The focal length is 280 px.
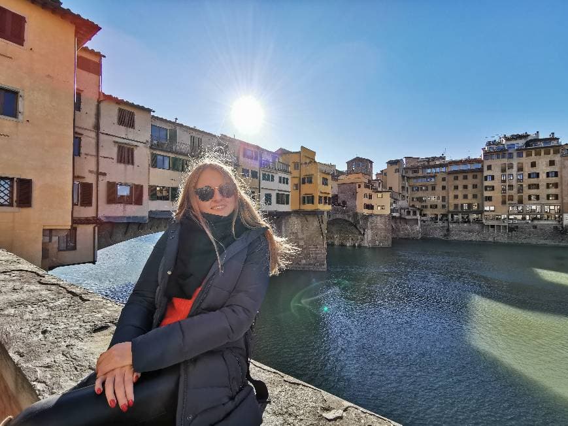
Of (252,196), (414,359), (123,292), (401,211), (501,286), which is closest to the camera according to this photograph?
(252,196)

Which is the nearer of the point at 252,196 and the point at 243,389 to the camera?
the point at 243,389

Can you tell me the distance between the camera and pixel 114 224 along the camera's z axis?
17.7m

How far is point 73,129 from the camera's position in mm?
12380

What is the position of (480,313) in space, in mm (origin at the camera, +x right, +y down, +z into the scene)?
(14843, 7642, 21416)

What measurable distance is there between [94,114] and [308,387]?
19.3 m

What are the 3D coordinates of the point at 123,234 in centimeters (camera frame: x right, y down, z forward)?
(-1028, 141, 1820)

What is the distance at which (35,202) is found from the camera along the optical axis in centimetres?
1122

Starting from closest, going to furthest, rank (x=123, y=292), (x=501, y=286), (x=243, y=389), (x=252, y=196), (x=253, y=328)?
(x=243, y=389)
(x=253, y=328)
(x=252, y=196)
(x=123, y=292)
(x=501, y=286)

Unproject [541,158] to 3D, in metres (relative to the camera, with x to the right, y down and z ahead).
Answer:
(54.01, -11.44, 59.33)

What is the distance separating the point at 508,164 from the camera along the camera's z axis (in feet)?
205

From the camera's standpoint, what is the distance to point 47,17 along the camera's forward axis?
38.4 ft

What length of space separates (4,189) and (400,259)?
1717 inches

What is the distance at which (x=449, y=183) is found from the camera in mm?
70318

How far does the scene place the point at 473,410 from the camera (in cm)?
1156

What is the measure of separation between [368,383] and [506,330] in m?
12.3

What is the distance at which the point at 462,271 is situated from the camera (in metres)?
35.2

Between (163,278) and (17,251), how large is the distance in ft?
41.8

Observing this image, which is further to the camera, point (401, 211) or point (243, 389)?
point (401, 211)

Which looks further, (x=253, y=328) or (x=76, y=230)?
(x=76, y=230)

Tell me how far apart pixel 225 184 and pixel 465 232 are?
7587 centimetres

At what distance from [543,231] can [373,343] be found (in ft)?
205

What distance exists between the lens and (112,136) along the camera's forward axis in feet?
56.7
